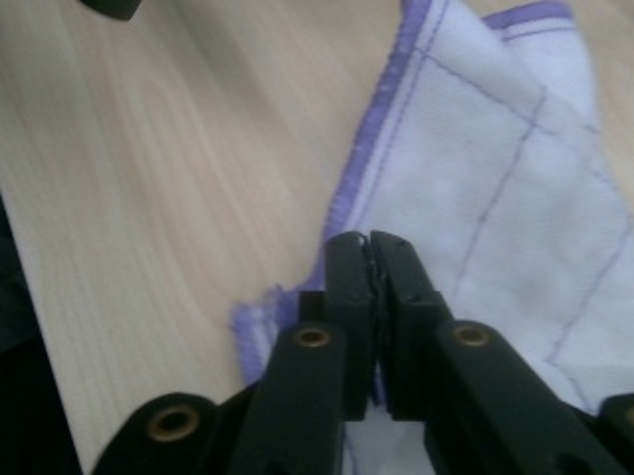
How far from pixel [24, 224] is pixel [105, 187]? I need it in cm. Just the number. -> 3
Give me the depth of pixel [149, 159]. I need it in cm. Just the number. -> 17
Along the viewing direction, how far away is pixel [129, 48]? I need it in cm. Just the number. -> 19
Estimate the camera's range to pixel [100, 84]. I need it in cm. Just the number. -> 18
